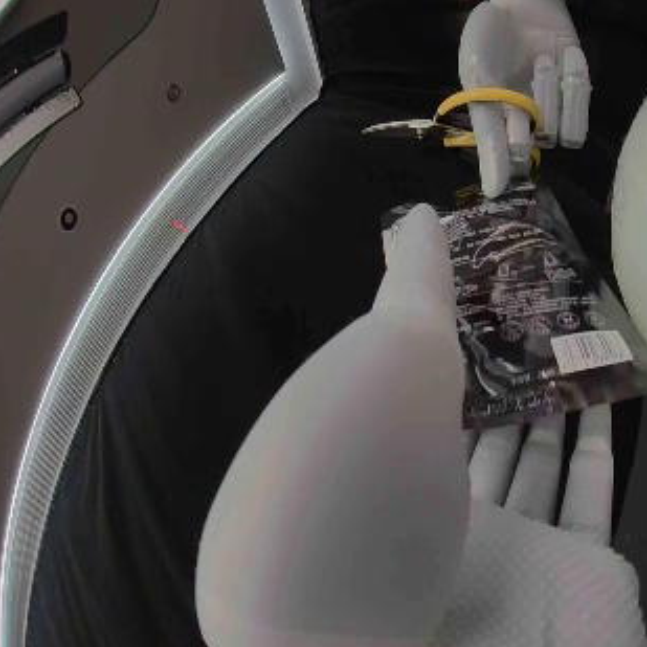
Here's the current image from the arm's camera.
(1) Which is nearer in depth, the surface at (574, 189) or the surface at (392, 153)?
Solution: surface at (574, 189)
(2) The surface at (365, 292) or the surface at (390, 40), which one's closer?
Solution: surface at (365, 292)
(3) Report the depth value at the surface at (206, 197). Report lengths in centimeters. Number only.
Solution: 132.8
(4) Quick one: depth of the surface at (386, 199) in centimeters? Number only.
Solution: 92.6
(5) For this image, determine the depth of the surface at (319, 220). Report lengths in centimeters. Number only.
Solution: 100.3
